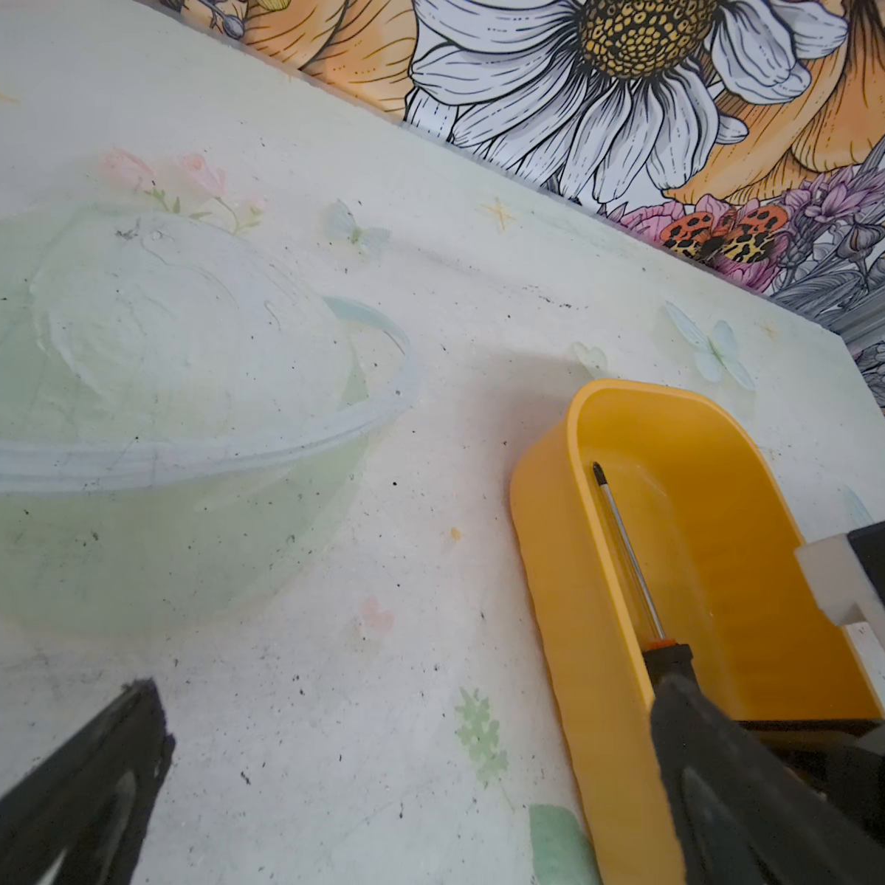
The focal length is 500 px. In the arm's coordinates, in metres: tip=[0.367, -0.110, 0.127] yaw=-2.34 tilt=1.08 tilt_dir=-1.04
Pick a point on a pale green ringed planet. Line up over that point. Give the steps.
Pale green ringed planet: at (88, 399)
Spot straight below the gripper: (269, 736)
Offset right in the picture ≈ -0.089 m
Offset up in the picture ≈ 0.111 m
Picture right, in the arm's axes = (cos(yaw), sin(yaw)) = (cos(-2.34), sin(-2.34)) = (-0.696, -0.718)
Picture up, in the arm's axes = (-sin(yaw), cos(yaw)) = (0.718, -0.696)
Move = offset right × picture right + offset up × picture up = -0.089 × (-0.696, -0.718) + 0.111 × (0.718, -0.696) = (0.142, -0.013) m
Target = tip + move = (0.367, -0.110) + (0.142, -0.013) = (0.509, -0.123) m
Length of the move = √(0.142² + (-0.013)²) = 0.143 m
Already lined up (within 0.02 m)? 0.143 ≥ 0.02, so no
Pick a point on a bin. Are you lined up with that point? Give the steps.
Bin: at (564, 584)
Spot straight below the gripper: (269, 736)
Offset right in the picture ≈ 0.116 m
Offset up in the picture ≈ 0.055 m
Picture right, in the arm's axes = (cos(yaw), sin(yaw)) = (cos(-2.34), sin(-2.34)) = (-0.696, -0.718)
Picture up, in the arm's axes = (-sin(yaw), cos(yaw)) = (0.718, -0.696)
Move = offset right × picture right + offset up × picture up = 0.116 × (-0.696, -0.718) + 0.055 × (0.718, -0.696) = (-0.041, -0.122) m
Target = tip + move = (0.367, -0.110) + (-0.041, -0.122) = (0.326, -0.232) m
Length of the move = √((-0.041)² + (-0.122)²) = 0.129 m
Lined up (within 0.02 m)? 0.129 ≥ 0.02, so no
